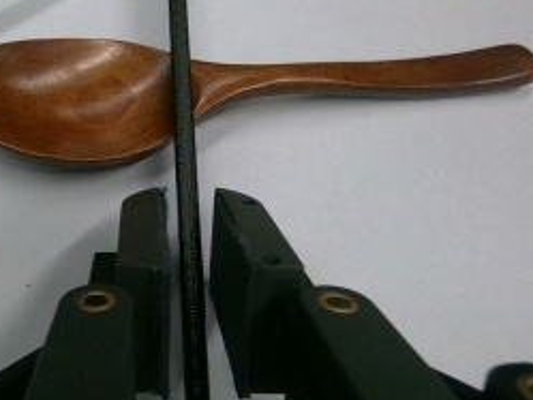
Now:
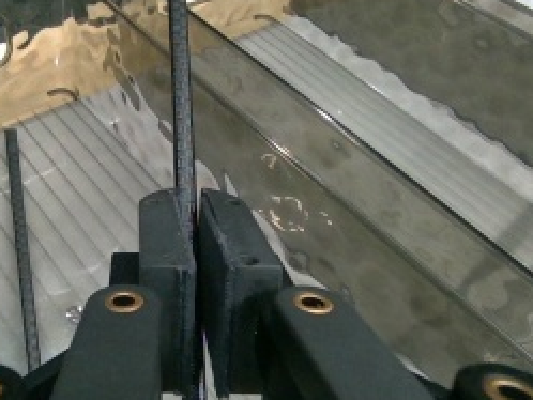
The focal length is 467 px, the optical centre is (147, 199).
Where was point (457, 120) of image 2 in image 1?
out of view
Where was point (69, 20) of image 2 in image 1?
out of view
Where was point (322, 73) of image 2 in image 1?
out of view
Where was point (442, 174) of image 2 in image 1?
out of view
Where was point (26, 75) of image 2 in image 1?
out of view
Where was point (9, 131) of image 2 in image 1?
out of view
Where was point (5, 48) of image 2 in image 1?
out of view
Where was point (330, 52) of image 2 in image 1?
out of view
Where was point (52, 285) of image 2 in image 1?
out of view
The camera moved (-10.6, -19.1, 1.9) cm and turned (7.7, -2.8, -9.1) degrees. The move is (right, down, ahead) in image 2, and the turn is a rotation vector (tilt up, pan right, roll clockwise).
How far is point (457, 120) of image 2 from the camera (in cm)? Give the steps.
In image 1: out of view, so can't triangulate
Estimated depth ≈ 29.0 cm
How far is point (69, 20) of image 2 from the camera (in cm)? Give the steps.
In image 1: out of view, so can't triangulate
Estimated depth ≈ 24.0 cm
